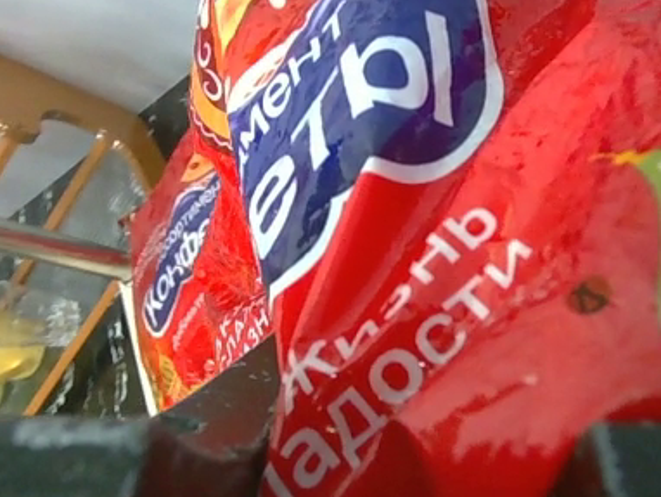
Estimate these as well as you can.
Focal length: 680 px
i need the depth for the wooden rack at (19, 108)
=> approx. 589 mm
hey which is further back, pixel (180, 23) or pixel (324, 2)
=> pixel (180, 23)
Guess how far pixel (564, 44) is from the lens.
=> approx. 83 mm
How far does pixel (428, 161) lie from the point of view of this shot?
=> approx. 78 mm
Give me the direct distance from pixel (180, 23) to pixel (564, 44).
=> approx. 614 mm
what is distance between pixel (409, 116) and the wooden rack at (19, 108)
=> approx. 586 mm
